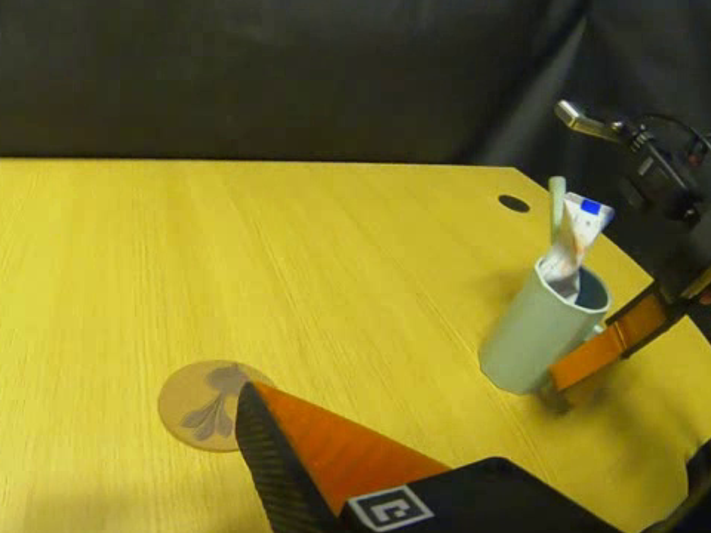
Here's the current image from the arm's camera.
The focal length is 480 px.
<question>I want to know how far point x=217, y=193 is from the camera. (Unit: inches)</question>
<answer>20.5 in</answer>
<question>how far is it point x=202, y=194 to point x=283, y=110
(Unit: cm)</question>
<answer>19.2 cm</answer>
